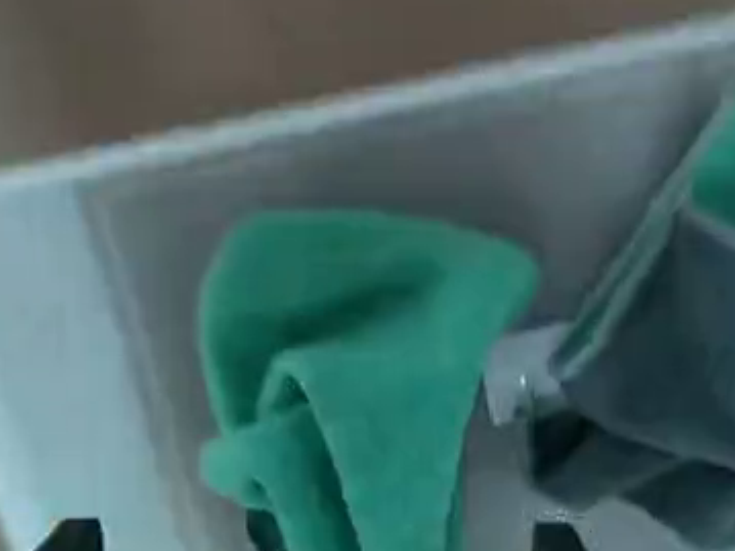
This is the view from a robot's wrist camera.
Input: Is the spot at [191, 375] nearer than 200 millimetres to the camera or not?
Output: No.
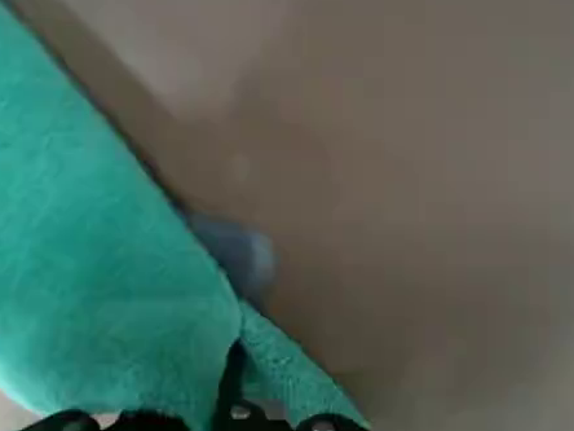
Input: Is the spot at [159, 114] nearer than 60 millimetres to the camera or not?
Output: No.
